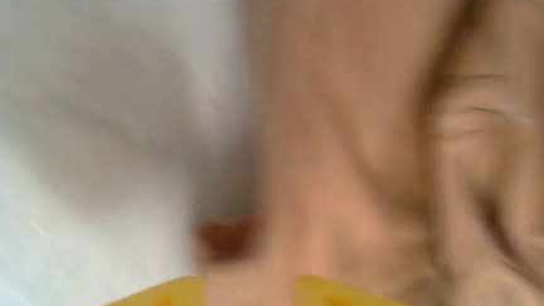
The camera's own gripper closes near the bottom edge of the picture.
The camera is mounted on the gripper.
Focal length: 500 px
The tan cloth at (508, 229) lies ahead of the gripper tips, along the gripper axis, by 0.045m.
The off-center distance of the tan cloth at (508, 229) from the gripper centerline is 0.076m right.
